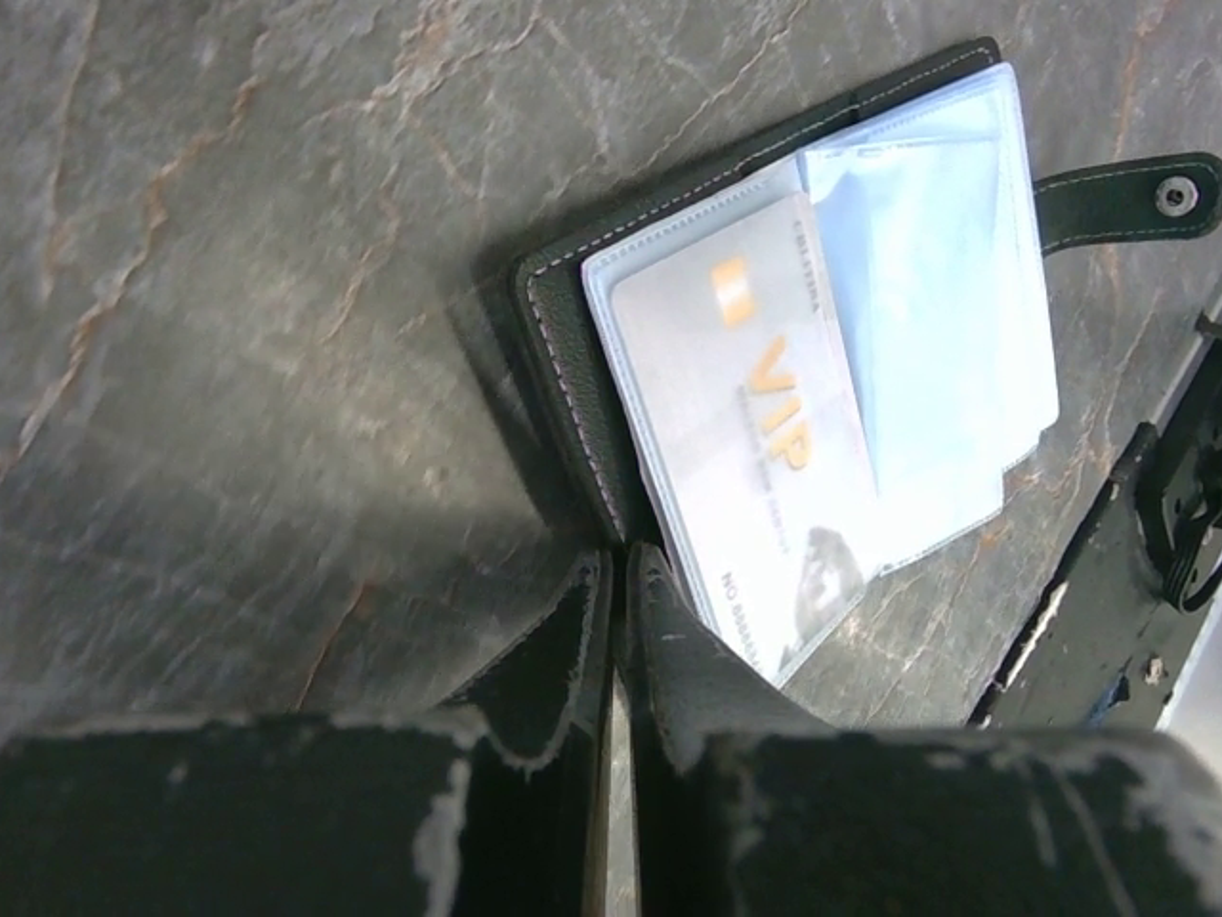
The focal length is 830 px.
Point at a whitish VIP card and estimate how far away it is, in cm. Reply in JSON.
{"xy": [720, 314], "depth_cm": 15.1}
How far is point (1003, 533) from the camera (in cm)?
24.5
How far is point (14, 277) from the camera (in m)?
0.096
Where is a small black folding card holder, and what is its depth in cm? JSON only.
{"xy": [1142, 199], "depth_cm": 21.5}
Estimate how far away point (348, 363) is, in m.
0.121
